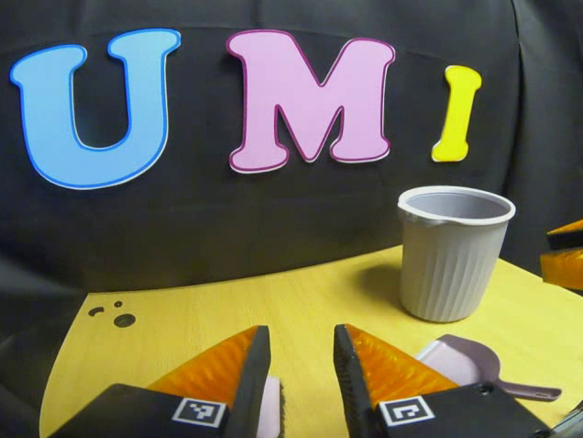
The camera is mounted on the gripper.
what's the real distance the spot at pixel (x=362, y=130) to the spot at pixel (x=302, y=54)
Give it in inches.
8.0 in
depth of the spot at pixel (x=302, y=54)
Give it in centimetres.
42.6 cm
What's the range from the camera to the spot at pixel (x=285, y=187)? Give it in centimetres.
54.7 cm
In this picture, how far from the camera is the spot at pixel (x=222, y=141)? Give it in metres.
0.470 m
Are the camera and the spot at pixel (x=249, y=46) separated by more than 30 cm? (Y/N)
Y
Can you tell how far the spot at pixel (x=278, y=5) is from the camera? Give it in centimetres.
36.7 cm
